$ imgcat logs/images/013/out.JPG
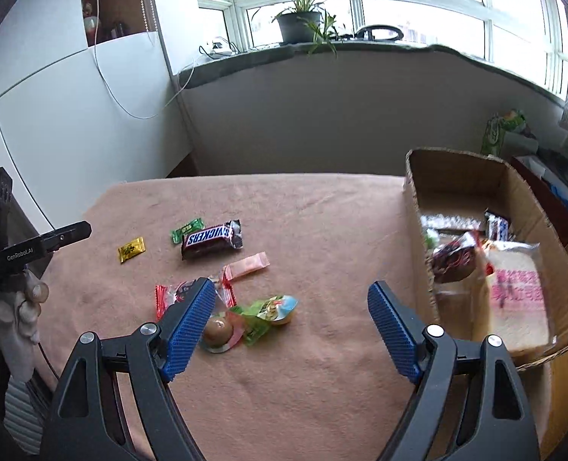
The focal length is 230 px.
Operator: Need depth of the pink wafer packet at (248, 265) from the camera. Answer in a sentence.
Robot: Seen from the camera, the pink wafer packet at (248, 265) lies at a depth of 24.2 cm.
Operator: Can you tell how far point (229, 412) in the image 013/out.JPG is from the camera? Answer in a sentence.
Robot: Measured from the camera, point (229, 412) in the image 013/out.JPG is 14.0 cm away.
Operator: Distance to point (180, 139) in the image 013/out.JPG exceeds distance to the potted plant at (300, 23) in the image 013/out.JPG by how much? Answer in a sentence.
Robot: Seen from the camera, point (180, 139) in the image 013/out.JPG lies further off than the potted plant at (300, 23) in the image 013/out.JPG by about 27.7 cm.
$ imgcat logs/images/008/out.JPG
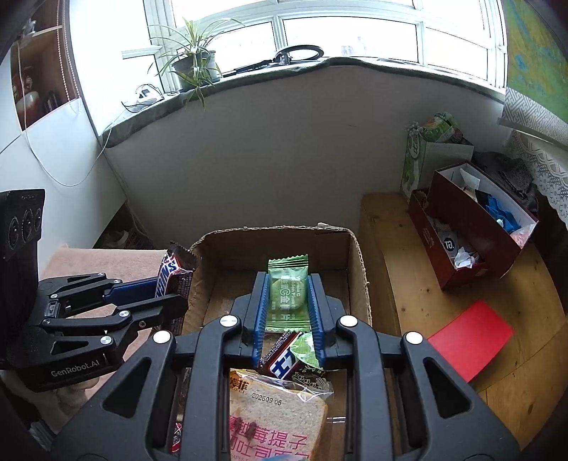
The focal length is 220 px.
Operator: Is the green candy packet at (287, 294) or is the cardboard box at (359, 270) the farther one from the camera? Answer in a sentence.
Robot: In this photo, of the green candy packet at (287, 294) and the cardboard box at (359, 270), the more distant one is the cardboard box.
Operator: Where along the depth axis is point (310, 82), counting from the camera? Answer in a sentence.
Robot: From the viewpoint of this photo, point (310, 82) is 49.2 cm away.
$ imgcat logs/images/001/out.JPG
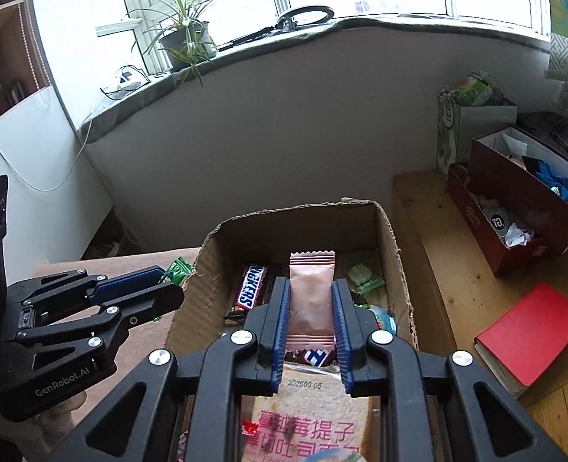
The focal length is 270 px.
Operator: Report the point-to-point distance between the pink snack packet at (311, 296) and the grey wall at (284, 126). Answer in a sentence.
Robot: The Euclidean distance from the pink snack packet at (311, 296) to the grey wall at (284, 126) measures 60.7 cm.
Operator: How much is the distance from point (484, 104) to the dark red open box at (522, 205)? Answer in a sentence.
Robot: A straight line from point (484, 104) to the dark red open box at (522, 205) would be 26.8 cm long.
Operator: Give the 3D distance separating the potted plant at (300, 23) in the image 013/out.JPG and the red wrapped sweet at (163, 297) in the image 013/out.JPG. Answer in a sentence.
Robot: The 3D distance between the potted plant at (300, 23) in the image 013/out.JPG and the red wrapped sweet at (163, 297) in the image 013/out.JPG comes to 76.8 cm.
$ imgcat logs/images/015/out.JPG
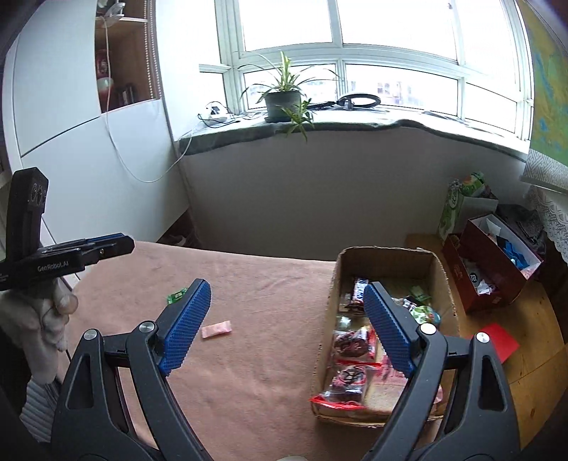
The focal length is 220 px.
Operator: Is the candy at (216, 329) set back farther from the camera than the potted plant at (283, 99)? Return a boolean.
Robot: false
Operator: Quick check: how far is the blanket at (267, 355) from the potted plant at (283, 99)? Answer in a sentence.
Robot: In the real scene, the blanket at (267, 355) and the potted plant at (283, 99) are separated by 74.2 cm, point to point.
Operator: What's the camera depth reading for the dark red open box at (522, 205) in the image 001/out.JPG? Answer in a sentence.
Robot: Looking through the camera, the dark red open box at (522, 205) in the image 001/out.JPG is about 37.9 cm away.
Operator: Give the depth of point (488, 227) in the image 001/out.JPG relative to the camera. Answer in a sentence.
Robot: From the look of it, point (488, 227) in the image 001/out.JPG is 42.9 cm from the camera.
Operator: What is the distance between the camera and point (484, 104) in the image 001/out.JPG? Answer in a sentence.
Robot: From where the picture was taken, point (484, 104) in the image 001/out.JPG is about 45.4 cm away.
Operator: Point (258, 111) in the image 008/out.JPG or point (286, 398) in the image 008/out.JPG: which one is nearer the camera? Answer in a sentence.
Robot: Between point (258, 111) in the image 008/out.JPG and point (286, 398) in the image 008/out.JPG, the one that comes first in depth is point (286, 398) in the image 008/out.JPG.
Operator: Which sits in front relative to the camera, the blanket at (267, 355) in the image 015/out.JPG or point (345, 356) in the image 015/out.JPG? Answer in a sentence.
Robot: Comparing the blanket at (267, 355) in the image 015/out.JPG and point (345, 356) in the image 015/out.JPG, the smaller distance from the camera belongs to point (345, 356) in the image 015/out.JPG.
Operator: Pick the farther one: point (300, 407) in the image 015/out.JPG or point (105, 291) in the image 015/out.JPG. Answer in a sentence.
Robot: Looking at point (300, 407) in the image 015/out.JPG and point (105, 291) in the image 015/out.JPG, the one further back is point (105, 291) in the image 015/out.JPG.
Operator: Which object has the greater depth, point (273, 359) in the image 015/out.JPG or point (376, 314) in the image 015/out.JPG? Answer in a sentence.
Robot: Of point (273, 359) in the image 015/out.JPG and point (376, 314) in the image 015/out.JPG, the one with the larger depth is point (273, 359) in the image 015/out.JPG.
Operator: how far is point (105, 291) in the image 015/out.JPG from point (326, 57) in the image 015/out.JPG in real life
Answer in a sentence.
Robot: The segment joining point (326, 57) in the image 015/out.JPG and point (105, 291) in the image 015/out.JPG has a length of 156.2 cm.
